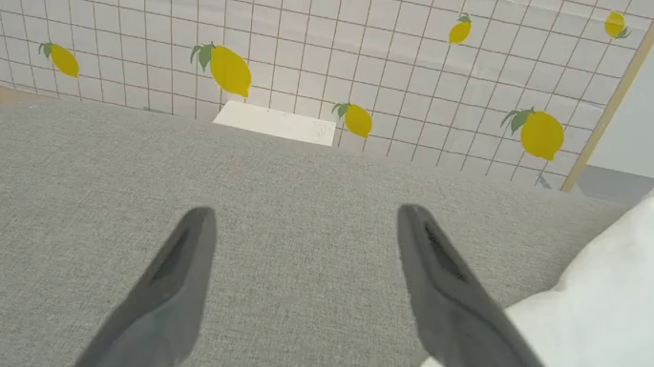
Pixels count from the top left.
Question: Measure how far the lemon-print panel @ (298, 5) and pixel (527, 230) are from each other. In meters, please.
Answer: About 0.617 m.

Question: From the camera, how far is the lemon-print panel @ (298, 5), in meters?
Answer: About 0.816 m.

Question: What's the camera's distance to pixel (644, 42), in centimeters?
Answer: About 80.3 cm.

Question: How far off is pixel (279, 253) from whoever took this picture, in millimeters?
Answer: About 273 mm.

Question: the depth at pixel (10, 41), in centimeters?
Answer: About 89.1 cm.

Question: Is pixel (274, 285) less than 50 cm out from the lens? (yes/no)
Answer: Yes.

